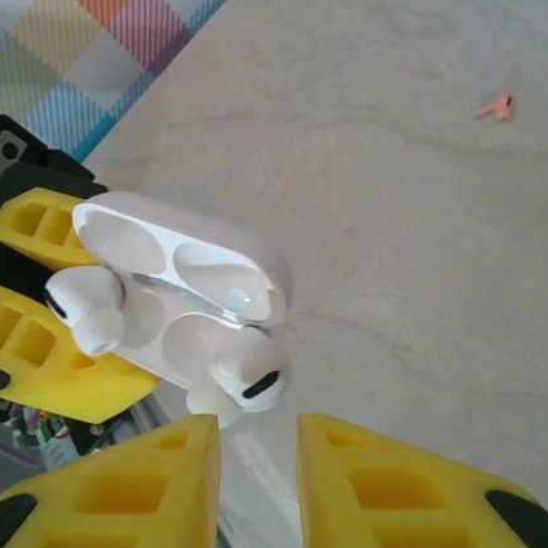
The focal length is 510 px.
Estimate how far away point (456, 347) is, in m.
0.38
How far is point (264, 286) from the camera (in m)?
0.10
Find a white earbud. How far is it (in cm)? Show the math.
Pixel: (87, 295)
Edge pixels: (67, 269), (120, 341)
Span in pixels = √((120 - 67)² + (341 - 269)²) = 89 px
Real span ≈ 2.1 cm
Depth = focal length × real span / span in pixels = 510 × 2.1 / 89 = 12.0 cm
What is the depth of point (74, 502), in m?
0.06
